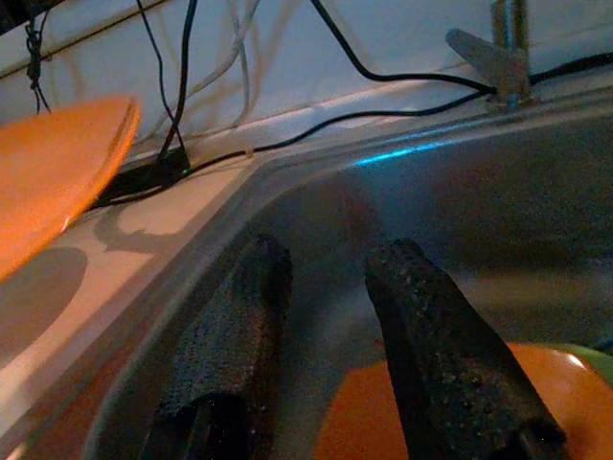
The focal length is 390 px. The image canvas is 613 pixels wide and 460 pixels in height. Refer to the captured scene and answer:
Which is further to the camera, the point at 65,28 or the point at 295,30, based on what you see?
the point at 65,28

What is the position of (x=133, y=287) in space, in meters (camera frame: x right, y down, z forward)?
(-0.124, 0.044, 0.276)

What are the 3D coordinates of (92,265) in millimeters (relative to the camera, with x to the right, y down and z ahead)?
(-188, 35, 338)

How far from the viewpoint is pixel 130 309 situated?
0.819 feet

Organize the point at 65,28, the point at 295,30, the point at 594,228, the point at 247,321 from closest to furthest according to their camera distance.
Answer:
the point at 247,321 < the point at 594,228 < the point at 295,30 < the point at 65,28

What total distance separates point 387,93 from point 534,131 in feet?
0.50

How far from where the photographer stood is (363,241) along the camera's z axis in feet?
1.25

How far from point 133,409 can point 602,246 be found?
0.38 meters

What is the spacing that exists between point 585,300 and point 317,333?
24.3 centimetres

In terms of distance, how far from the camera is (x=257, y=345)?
2.49 inches

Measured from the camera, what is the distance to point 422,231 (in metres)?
0.37

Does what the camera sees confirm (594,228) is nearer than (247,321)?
No

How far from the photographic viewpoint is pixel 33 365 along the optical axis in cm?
22.5

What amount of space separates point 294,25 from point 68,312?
33.9 centimetres

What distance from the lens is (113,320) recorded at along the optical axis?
0.797 ft

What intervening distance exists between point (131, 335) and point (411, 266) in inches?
7.73

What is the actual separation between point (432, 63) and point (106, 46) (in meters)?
0.39

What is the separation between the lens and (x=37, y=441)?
0.17 metres

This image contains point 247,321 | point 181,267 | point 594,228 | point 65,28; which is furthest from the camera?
point 65,28

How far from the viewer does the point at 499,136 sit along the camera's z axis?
0.32 metres

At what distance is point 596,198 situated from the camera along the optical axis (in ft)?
1.03

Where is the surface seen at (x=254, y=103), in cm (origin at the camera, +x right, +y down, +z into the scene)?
(-6.1, -14.8, 46.2)

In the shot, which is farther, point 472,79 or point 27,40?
point 27,40
